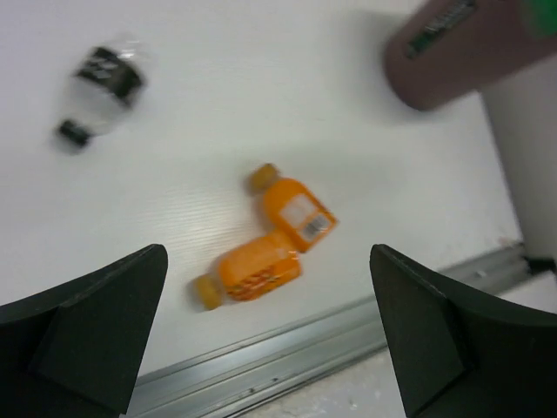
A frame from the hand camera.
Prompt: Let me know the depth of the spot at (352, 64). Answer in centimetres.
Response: 55.7 cm

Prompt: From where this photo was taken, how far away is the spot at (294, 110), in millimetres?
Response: 496 mm

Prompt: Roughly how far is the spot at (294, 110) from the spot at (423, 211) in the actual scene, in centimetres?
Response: 27.2 cm

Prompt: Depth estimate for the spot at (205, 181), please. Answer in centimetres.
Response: 42.4 cm

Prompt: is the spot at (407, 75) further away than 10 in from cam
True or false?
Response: true

